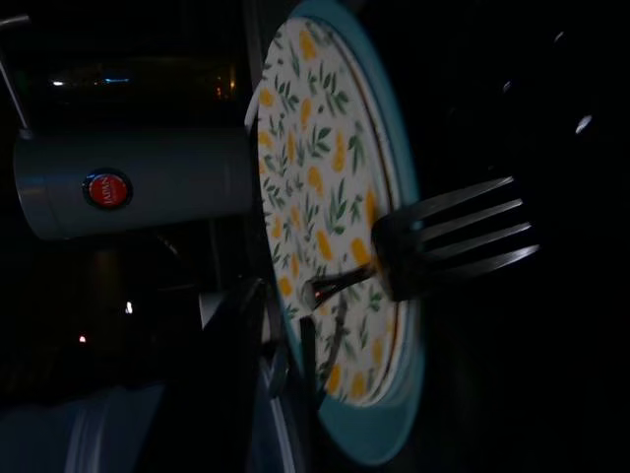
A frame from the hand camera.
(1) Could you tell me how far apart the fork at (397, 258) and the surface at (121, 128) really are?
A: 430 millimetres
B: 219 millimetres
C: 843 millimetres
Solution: A
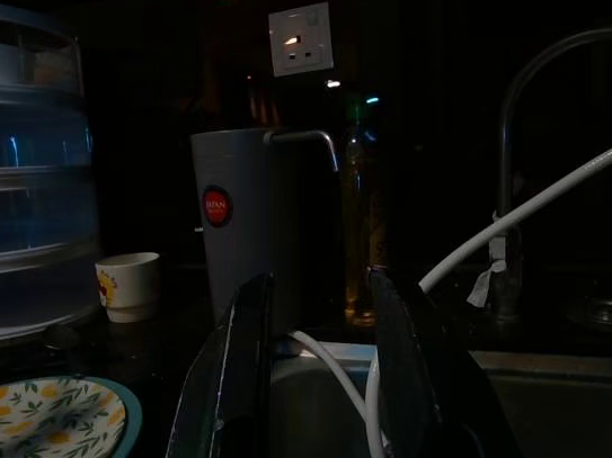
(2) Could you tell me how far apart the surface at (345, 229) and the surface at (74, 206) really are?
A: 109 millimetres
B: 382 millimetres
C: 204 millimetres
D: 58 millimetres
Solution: B
